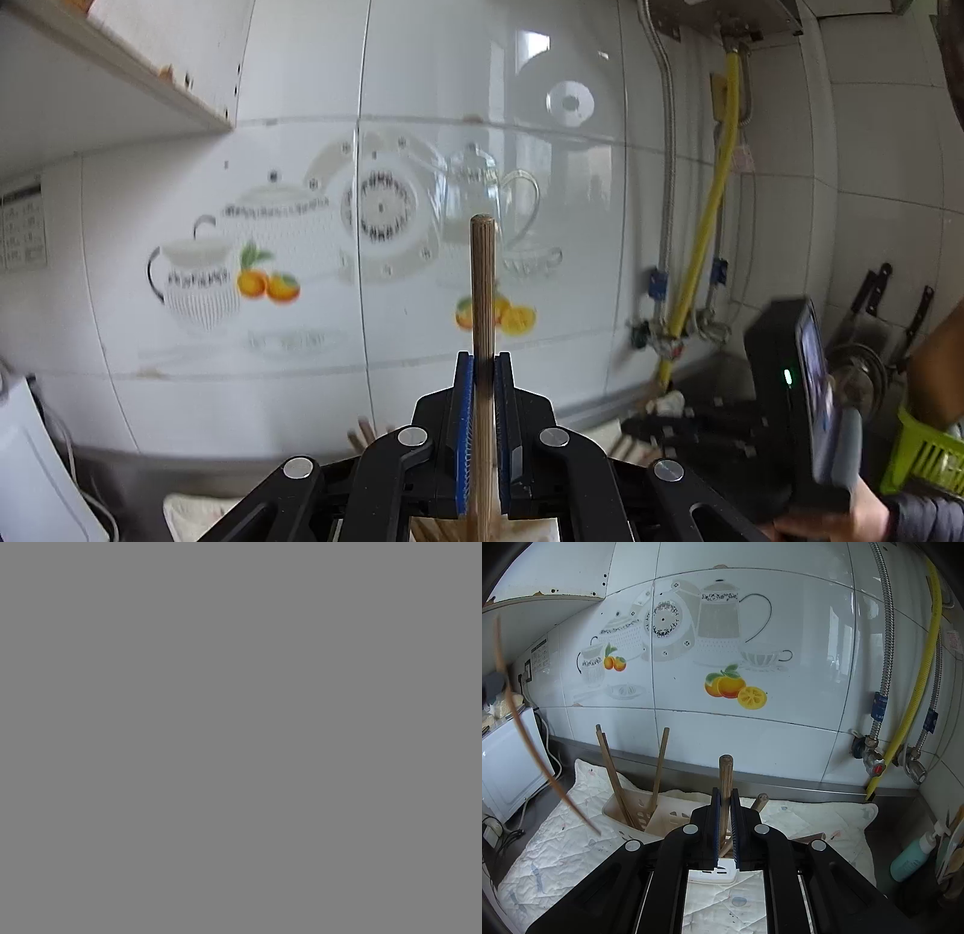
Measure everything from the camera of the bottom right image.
Is the holder near (613,808) nearer the camera than the quilted cloth near (811,820), or is it the reverse? Tell me briefly.
Answer: I'd say the holder.
Give the depth of the valves near (874,763) relative to the camera. Tell me briefly.
Answer: The depth is 0.209 m.
What's the distance to the white tiled wall near (783,729) from the camera position? Tell me briefly.
Answer: Maybe 0.294 m.
Depth estimate for the spot at (697,844), please. Tell me briefly.
Answer: 0.072 m from the camera.
does the spot at (690,702) exceed 0.7 m in distance from the camera
Answer: No.
i need the depth for the spot at (709,778)
Tell me briefly.
Answer: The spot at (709,778) sits about 0.347 m away.
Let me know the depth of the spot at (727,805). Tell me briefly.
Answer: It's 0.118 m away.
What depth would a depth sensor at the camera report for the spot at (742,615)? Tell me briefly.
Answer: Close to 0.221 m.
